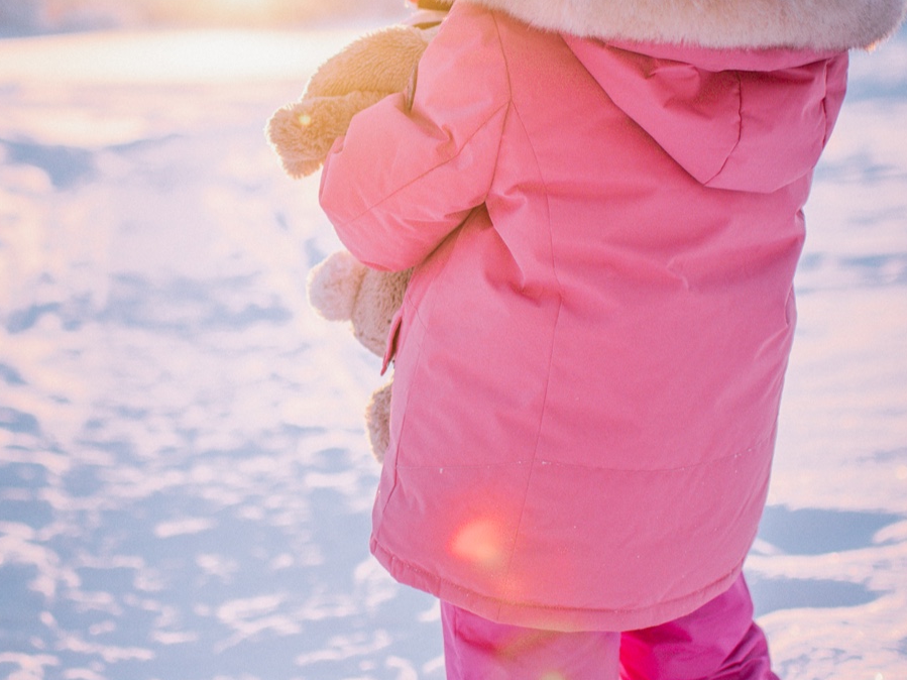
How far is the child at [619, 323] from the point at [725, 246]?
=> 8.7 cm
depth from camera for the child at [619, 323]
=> 73.4 cm
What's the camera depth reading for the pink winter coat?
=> 71.9 cm
